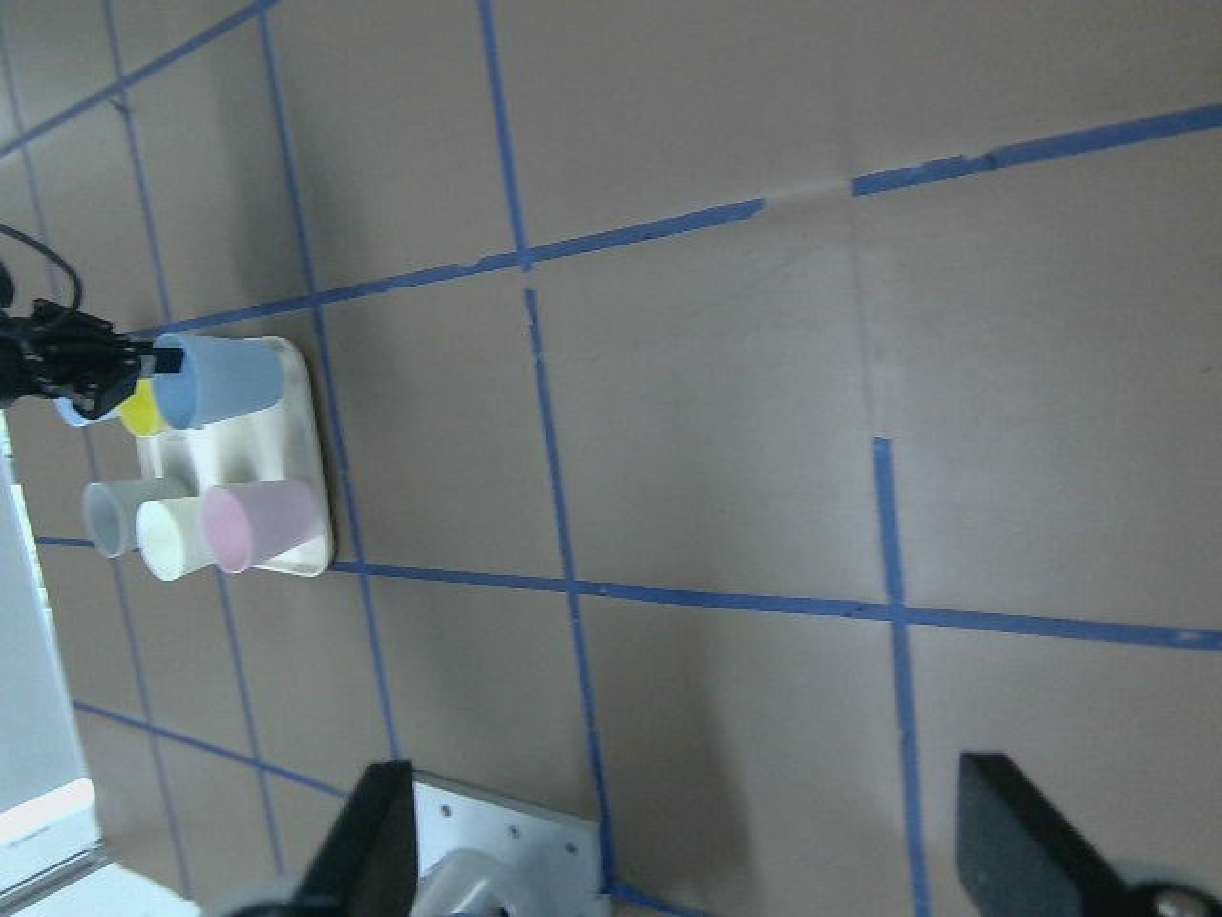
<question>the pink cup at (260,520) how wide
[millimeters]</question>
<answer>Looks like 68 millimeters.</answer>
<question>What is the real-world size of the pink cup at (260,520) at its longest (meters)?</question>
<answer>It measures roughly 0.099 meters.</answer>
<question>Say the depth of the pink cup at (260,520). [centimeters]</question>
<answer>That's 74.5 centimeters.</answer>
